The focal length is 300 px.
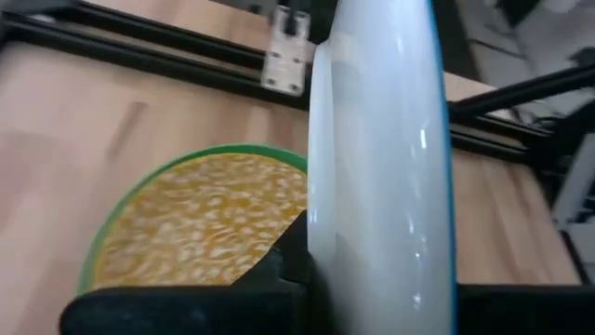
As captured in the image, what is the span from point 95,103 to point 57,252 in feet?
0.529

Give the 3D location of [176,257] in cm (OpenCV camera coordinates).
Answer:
(-10.0, 7.0, 24.3)

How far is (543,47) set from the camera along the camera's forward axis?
8.673ft

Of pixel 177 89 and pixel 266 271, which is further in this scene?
pixel 177 89

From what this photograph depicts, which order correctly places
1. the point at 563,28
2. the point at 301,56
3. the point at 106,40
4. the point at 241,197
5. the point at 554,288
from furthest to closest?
1. the point at 563,28
2. the point at 301,56
3. the point at 106,40
4. the point at 241,197
5. the point at 554,288

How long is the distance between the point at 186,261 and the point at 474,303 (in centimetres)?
24.5

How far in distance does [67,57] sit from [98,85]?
0.053m

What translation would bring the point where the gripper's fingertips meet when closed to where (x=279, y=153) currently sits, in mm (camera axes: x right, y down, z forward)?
(-31, -36, 195)

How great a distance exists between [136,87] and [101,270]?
0.221 metres

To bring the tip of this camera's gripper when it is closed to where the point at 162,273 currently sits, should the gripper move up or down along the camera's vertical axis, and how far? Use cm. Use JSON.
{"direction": "down", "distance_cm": 6.1}

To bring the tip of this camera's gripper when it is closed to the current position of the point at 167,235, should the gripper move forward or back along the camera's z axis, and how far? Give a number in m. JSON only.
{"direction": "forward", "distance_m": 0.138}

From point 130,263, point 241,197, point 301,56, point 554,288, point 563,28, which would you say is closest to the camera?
point 554,288

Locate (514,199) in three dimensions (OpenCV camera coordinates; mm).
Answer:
(306, 42, 426)

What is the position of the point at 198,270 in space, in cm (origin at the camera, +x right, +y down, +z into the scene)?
(-8.3, 8.1, 24.4)

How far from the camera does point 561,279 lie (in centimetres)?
37.4

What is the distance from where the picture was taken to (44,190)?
26.5 centimetres

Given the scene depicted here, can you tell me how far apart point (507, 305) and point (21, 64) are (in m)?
0.451

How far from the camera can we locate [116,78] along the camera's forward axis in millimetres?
346

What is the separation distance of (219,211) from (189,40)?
24.3 centimetres

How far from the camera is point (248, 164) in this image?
29.4 centimetres

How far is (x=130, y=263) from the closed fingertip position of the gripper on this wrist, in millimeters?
187

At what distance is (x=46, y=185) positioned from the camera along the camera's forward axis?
0.267m

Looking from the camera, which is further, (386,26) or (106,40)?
(106,40)

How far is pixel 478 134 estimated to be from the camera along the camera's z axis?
455 mm

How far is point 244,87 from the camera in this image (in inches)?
14.88

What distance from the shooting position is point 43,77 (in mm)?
320
